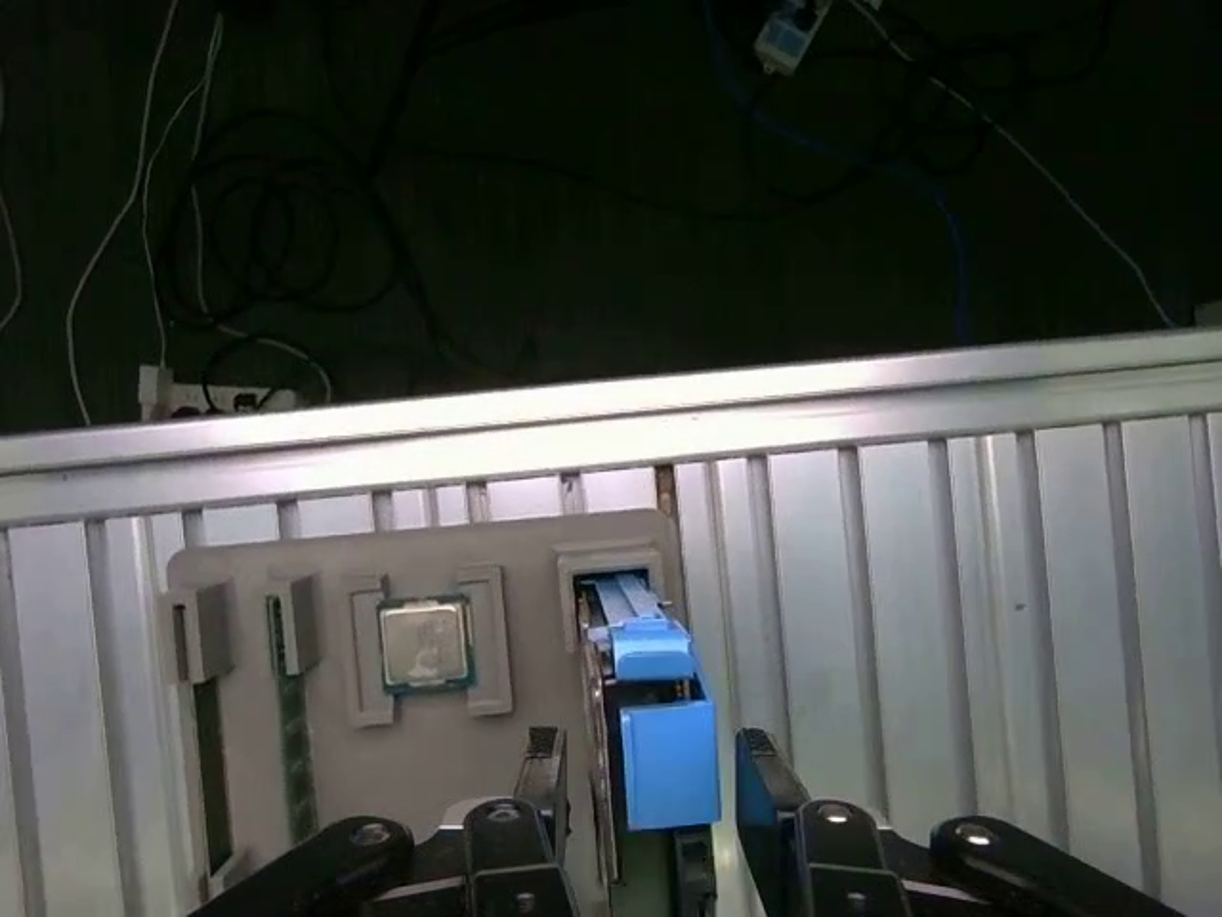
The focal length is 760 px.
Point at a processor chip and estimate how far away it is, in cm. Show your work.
Pixel: (426, 648)
Opposite edges: (422, 601), (428, 688)
Size in pixels = √((428 - 422)² + (688 - 601)²) = 87 px
True size ≈ 3.5 cm
Distance = focal length × true size / size in pixels = 760 × 3.5 / 87 = 30.6 cm
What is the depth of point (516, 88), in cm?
114.3
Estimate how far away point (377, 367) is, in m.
1.145
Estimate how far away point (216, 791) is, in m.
0.298
